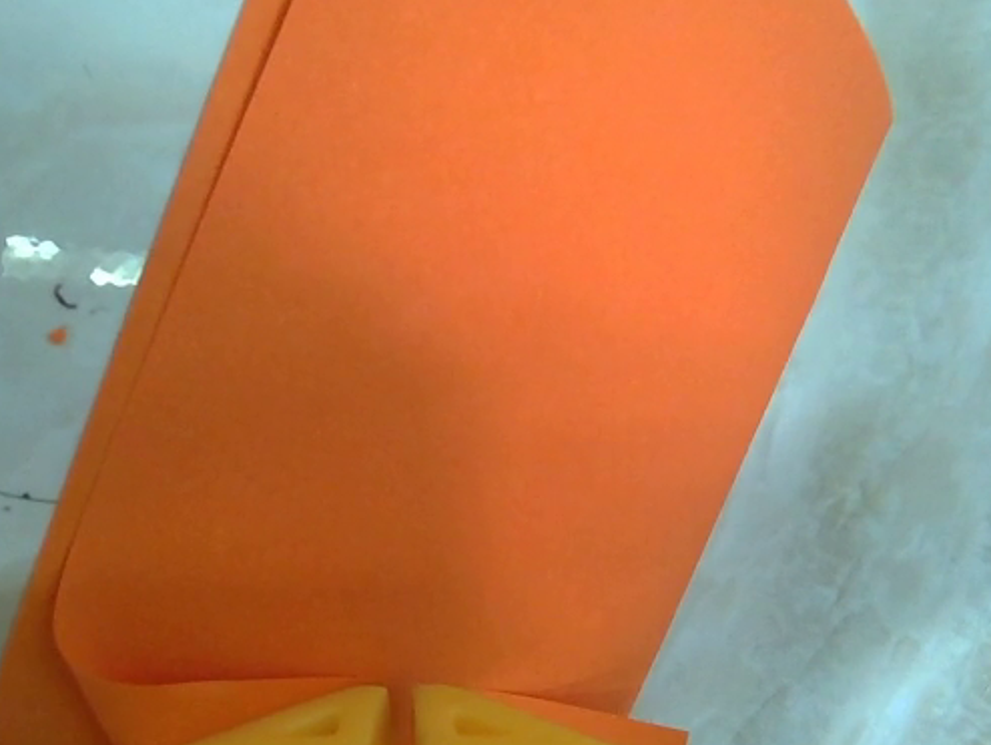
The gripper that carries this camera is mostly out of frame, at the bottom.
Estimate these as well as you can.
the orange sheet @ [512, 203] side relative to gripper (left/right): Right
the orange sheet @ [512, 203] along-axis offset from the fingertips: 18 millimetres
